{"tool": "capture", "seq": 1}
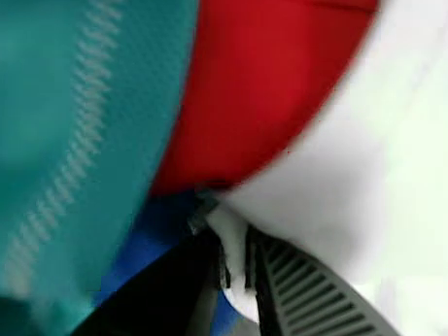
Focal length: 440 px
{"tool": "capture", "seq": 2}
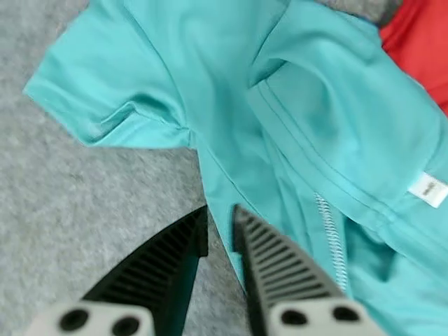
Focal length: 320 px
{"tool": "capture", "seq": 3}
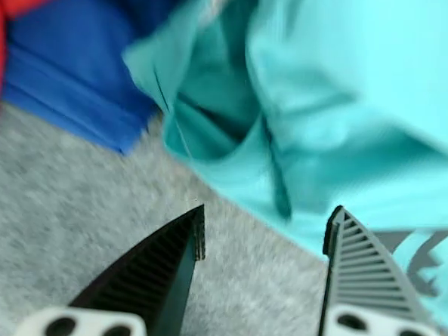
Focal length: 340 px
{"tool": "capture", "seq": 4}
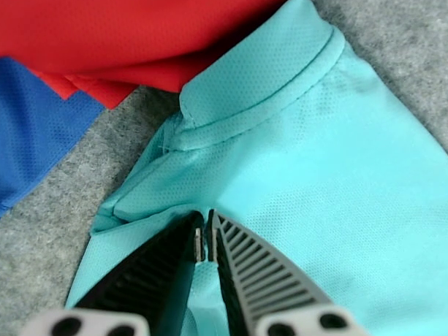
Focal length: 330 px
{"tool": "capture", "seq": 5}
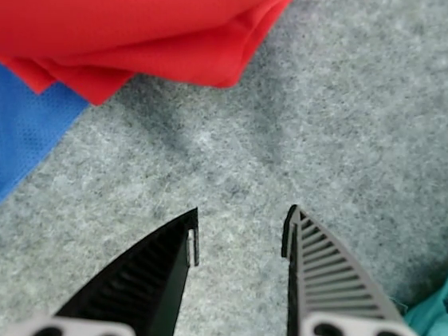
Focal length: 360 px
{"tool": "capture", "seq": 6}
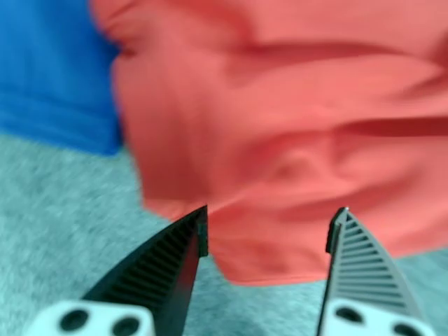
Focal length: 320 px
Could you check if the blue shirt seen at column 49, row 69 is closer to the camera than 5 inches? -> no
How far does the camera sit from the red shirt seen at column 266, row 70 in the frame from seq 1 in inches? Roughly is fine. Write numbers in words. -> four inches
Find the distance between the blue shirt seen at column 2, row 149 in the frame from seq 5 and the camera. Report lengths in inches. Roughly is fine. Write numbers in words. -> five inches
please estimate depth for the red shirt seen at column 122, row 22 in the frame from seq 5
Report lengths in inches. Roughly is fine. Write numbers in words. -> three inches
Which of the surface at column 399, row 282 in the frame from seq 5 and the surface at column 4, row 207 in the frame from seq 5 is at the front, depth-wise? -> the surface at column 4, row 207 in the frame from seq 5
